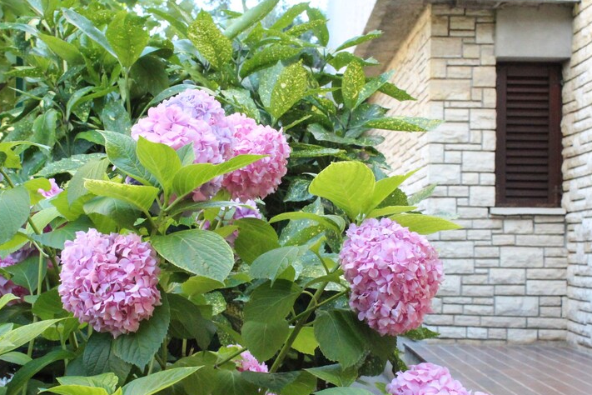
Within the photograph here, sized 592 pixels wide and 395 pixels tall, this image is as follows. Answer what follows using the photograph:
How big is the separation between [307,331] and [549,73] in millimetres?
7668

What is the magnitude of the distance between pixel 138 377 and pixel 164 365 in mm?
40

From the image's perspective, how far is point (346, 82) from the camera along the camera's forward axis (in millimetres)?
1790

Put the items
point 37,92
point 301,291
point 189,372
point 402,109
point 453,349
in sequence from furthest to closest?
point 402,109
point 453,349
point 37,92
point 301,291
point 189,372

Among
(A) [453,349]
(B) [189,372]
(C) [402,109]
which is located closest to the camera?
(B) [189,372]

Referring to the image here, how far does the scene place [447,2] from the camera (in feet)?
26.3

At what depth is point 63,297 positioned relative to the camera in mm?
975

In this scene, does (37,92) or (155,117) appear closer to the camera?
(155,117)

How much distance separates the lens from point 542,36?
8.14m

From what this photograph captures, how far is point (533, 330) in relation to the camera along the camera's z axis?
26.2 feet

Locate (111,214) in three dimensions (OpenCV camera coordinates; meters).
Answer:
(-0.22, 0.02, 0.98)

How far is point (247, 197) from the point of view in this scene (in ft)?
3.67

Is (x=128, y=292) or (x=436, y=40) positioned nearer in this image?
(x=128, y=292)

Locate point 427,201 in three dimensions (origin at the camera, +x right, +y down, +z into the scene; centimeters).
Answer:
(128, 4, 808)

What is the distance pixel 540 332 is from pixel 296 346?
727 centimetres

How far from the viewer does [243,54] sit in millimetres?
1922

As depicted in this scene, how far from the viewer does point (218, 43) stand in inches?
67.4

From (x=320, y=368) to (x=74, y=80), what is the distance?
875 millimetres

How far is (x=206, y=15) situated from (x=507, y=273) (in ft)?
22.4

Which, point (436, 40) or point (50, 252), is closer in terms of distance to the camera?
point (50, 252)

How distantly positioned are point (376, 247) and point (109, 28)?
0.63 metres

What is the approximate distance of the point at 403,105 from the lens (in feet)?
32.5

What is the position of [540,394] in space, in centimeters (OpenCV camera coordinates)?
(163, 131, 547)
